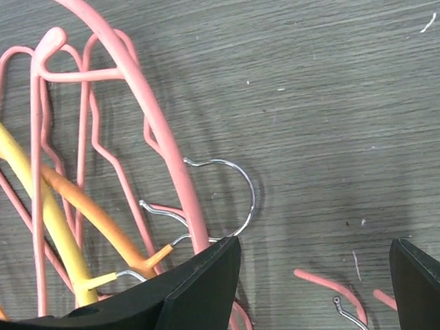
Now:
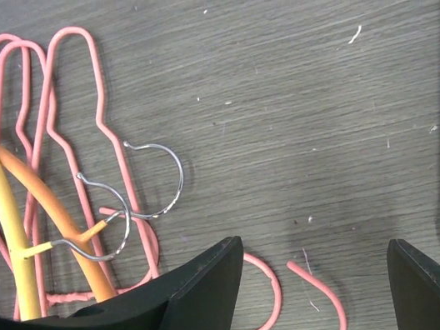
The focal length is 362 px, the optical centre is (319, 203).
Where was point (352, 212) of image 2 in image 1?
[410, 218]
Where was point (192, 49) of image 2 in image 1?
[243, 27]
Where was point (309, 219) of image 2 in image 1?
[362, 222]
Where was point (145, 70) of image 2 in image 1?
[191, 46]
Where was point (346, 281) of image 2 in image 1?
hidden
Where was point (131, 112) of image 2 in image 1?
[174, 91]
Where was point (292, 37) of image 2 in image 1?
[356, 20]
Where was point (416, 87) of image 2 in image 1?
out of view
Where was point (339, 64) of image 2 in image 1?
[408, 55]
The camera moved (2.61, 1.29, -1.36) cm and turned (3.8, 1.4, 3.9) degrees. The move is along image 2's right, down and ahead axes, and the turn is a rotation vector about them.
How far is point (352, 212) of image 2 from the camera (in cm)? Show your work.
Match in image 1: (410, 218)
Lens distortion: small
Corrected for the turn = (410, 218) rotated by (-3.8, -1.4, -3.9) degrees = (403, 236)
Parallax in x = 403 - 352 = 51 px
Pixels from centre = 403 - 319 = 84 px
Depth = (focal length * move right - pixels from centre * move ahead) / parallax = (362 * 2.61 - 84 * (-1.36)) / 51 = (944.82 - (-114.24)) / 51 = 1059.06 / 51 = 20.8 cm
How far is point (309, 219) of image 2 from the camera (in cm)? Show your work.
Match in image 1: (362, 222)
Lens distortion: small
Corrected for the turn = (362, 222) rotated by (-3.8, -1.4, -3.9) degrees = (355, 243)
Parallax in x = 355 - 309 = 46 px
Pixels from centre = 355 - 319 = 36 px
Depth = (focal length * move right - pixels from centre * move ahead) / parallax = (362 * 2.61 - 36 * (-1.36)) / 46 = (944.82 - (-48.96)) / 46 = 993.78 / 46 = 21.6 cm
